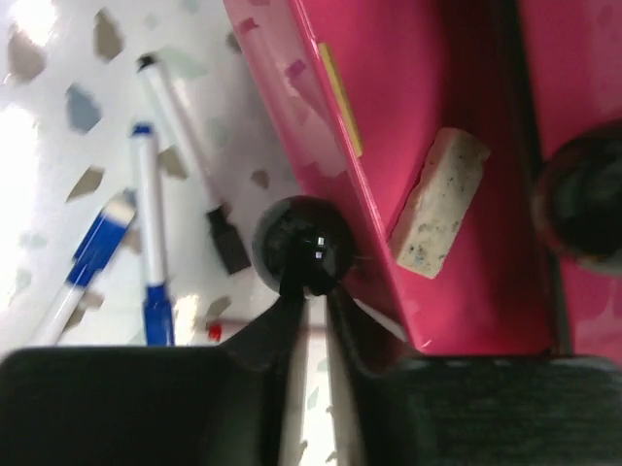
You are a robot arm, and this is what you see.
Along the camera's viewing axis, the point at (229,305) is 7.9 inches out.
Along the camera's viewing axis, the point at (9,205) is 6.1 inches out.
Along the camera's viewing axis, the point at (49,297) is 6.5 inches out.
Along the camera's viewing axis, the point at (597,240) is 2.7 inches out.
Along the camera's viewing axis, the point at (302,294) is 5.0 inches out.
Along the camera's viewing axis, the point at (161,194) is 7.0 inches out.
